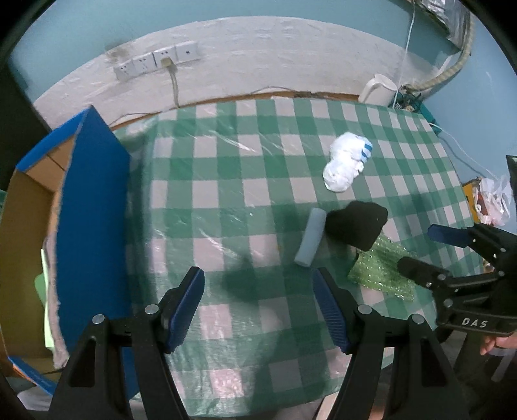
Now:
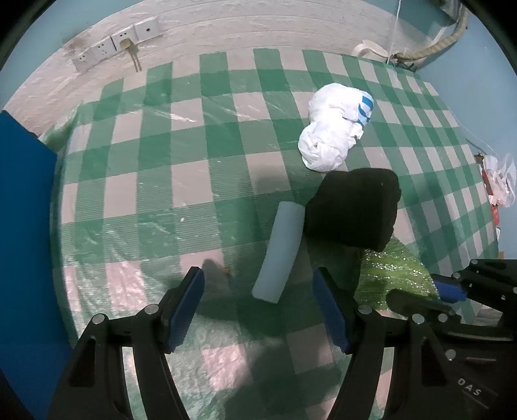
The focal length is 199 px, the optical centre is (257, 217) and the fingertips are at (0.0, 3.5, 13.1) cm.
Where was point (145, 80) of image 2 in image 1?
[215, 112]
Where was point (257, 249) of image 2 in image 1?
[298, 235]
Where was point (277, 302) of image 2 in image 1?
[309, 266]
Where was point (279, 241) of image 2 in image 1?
[310, 232]
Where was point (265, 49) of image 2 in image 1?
[300, 97]
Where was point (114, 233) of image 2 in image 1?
[202, 218]
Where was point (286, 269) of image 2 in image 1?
[315, 247]
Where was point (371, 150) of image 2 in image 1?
[370, 178]
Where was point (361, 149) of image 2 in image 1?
[363, 177]
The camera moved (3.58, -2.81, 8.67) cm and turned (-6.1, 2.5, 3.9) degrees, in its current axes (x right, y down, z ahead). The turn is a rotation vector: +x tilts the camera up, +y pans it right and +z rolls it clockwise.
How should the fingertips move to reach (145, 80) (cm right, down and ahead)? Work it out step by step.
Match in image 1: (215, 112)
Lens distortion: too large to triangulate
Depth by eye: about 14.8 cm
Right of the camera: about -11.9 cm
Down from the camera: about -14.6 cm
From the fingertips = (right, down, depth) - fingertips = (-11.9, -14.6, 14.8) - (0.0, 3.5, 13.1) = (-11.9, -18.1, 1.7) cm
Would closing now pinch that exact spot? no
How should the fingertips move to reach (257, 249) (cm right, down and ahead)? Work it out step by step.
Match in image 1: (298, 235)
Lens distortion: small
Corrected for the turn = (298, 235) rotated by (6.1, -2.5, -3.9) degrees = (289, 211)
Disparity in y = 211 - 249 = -38 px
Pixels from centre = 211 - 217 = -6 px
Depth = (focal length * move down - pixels from centre * move ahead) / disparity = (199 * (-2.81) - (-6) * 8.67) / (-38) = (-559.19 - (-52.02)) / (-38) = -507.17 / (-38) = 13.3 cm
Right of the camera = (x - centre x) * depth / focal length = (257 - 257) * 13.3 / 199 = 0.0 cm
Down from the camera = (y - centre y) * depth / focal length = (249 - 217) * 13.3 / 199 = 2.1 cm
From the fingertips = (right, down, depth) - fingertips = (0.0, 2.1, 13.3) - (0.0, 3.5, 13.1) = (0.0, -1.4, 0.2) cm
Would closing now pinch that exact spot? maybe
